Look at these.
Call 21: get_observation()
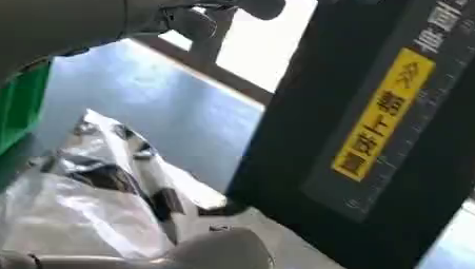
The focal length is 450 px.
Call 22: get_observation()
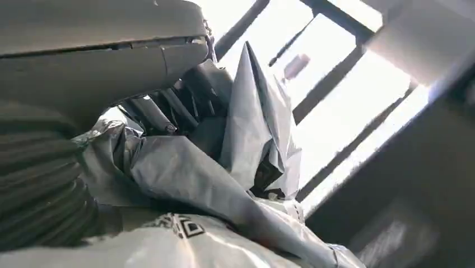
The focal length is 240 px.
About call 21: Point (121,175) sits twenty-six centimetres from the camera.
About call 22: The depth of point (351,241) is twenty-five centimetres.
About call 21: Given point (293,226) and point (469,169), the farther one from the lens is point (293,226).
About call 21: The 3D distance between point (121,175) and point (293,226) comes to fourteen centimetres.
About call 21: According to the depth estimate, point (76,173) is twenty-six centimetres from the camera.
